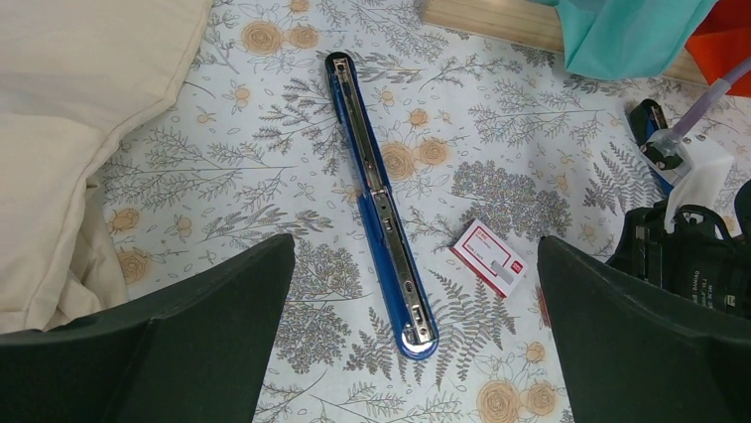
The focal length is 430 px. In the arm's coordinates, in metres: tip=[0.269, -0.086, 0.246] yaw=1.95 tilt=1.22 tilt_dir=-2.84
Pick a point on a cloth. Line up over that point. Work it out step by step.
Cloth: at (103, 23)
Going straight down, the gripper lands at: (359, 300)
Offset right in the image ≈ -0.240 m
Offset up in the image ≈ 0.230 m
Image right, in the arm's axes = (cos(yaw), sin(yaw)) = (cos(1.95), sin(1.95)) = (-0.370, 0.929)
Image up, in the arm's axes = (-sin(yaw), cos(yaw)) = (-0.929, -0.370)
Move = offset right * image right + offset up * image up = -0.240 * (-0.370, 0.929) + 0.230 * (-0.929, -0.370) = (-0.125, -0.308) m
Goal = tip + move = (0.269, -0.086) + (-0.125, -0.308) = (0.144, -0.394) m
Distance to move = sqrt((-0.125)^2 + (-0.308)^2) = 0.332 m
Lined up before moving (within 0.02 m)? 0.332 >= 0.02, so no
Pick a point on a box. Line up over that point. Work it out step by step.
Box: at (483, 251)
Going straight down, the gripper lands at: (359, 300)
Offset right in the image ≈ 0.111 m
Offset up in the image ≈ 0.045 m
Image right, in the arm's axes = (cos(yaw), sin(yaw)) = (cos(1.95), sin(1.95)) = (-0.370, 0.929)
Image up, in the arm's axes = (-sin(yaw), cos(yaw)) = (-0.929, -0.370)
Move = offset right * image right + offset up * image up = 0.111 * (-0.370, 0.929) + 0.045 * (-0.929, -0.370) = (-0.083, 0.086) m
Goal = tip + move = (0.269, -0.086) + (-0.083, 0.086) = (0.186, 0.000) m
Distance to move = sqrt((-0.083)^2 + 0.086^2) = 0.120 m
Lined up before moving (within 0.02 m)? 0.120 >= 0.02, so no
